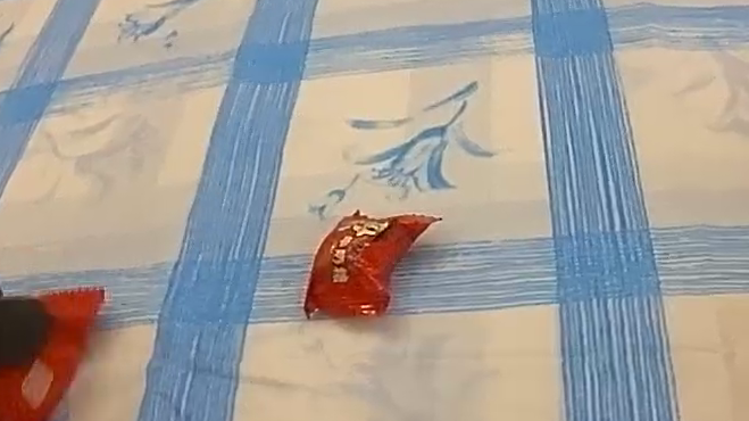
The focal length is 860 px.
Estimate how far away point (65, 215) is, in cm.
29.1
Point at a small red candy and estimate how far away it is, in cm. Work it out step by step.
Pixel: (349, 278)
Endpoints: (324, 239), (390, 278)
Size in pixels = sqrt((390 - 324)^2 + (278 - 239)^2) = 77 px
Physical size: about 2.2 cm
Depth = focal length * physical size / size in pixels = 860 * 2.2 / 77 = 24.6 cm
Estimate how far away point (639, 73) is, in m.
0.280
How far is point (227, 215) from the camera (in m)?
0.274
